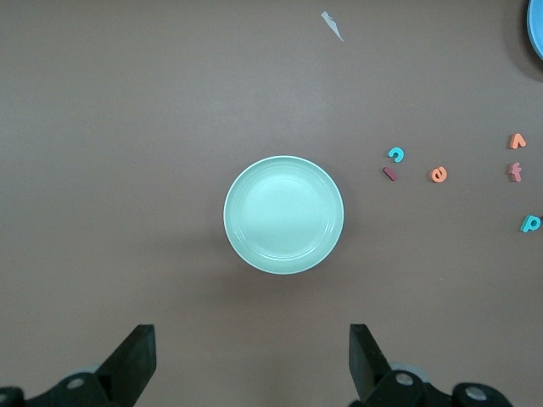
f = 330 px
- What's the range from the camera to the surface at 432,203? Roughly is fine.
- Approx. 57 centimetres
- What's the range from the camera to the surface at 349,379? Roughly is fine.
- Approx. 61 centimetres
- What's the range from the camera to the surface at 363,379? Roughly is fine.
- Approx. 13 centimetres
- What's the range from the camera to the surface at 313,25? Roughly is fine.
- Approx. 52 centimetres
